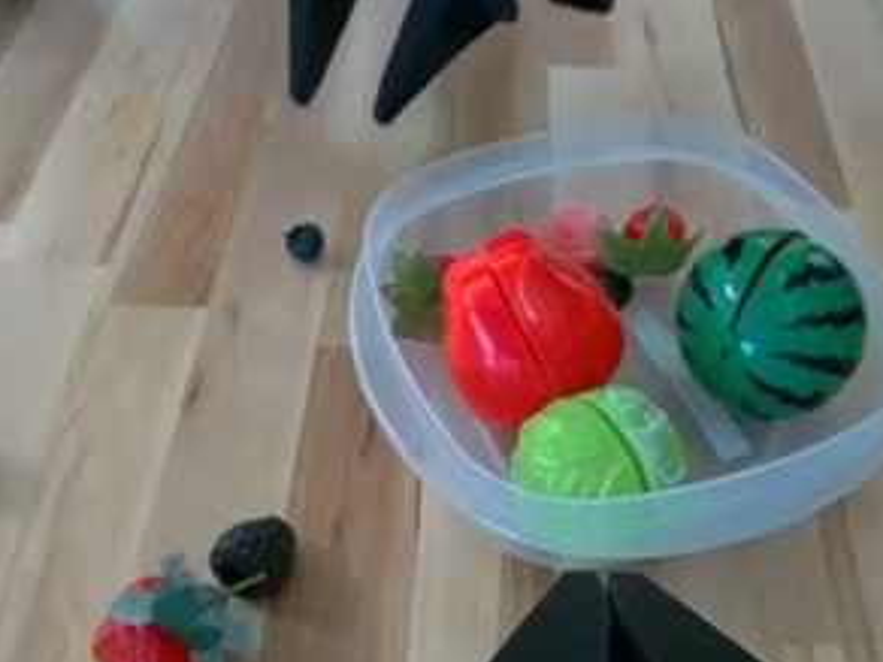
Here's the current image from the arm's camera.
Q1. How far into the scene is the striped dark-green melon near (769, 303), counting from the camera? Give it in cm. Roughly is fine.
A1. 30 cm

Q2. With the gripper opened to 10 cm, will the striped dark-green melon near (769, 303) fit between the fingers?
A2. Yep

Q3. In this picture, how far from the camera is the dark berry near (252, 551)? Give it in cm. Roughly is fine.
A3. 29 cm

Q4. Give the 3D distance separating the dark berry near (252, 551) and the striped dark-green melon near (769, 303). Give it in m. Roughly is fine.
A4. 0.17 m

